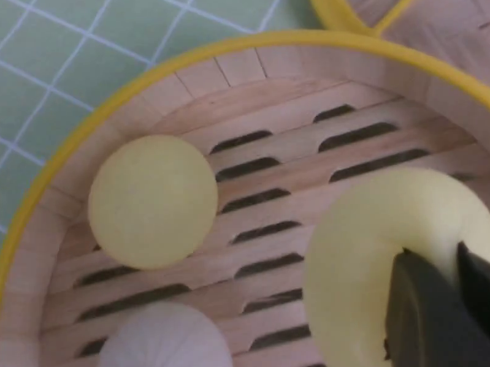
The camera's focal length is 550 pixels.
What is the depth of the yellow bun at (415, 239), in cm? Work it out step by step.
True span ~ 5.1 cm
Opposite edges: (310, 328), (472, 192)
Span in the image = sqrt((472 - 310)**2 + (328 - 192)**2) = 212 px
Distance = focal length * true span / span in the image = 550 * 5.1 / 212 = 13.2 cm
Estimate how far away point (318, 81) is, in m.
0.253
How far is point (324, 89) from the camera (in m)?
0.254
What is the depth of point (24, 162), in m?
0.317
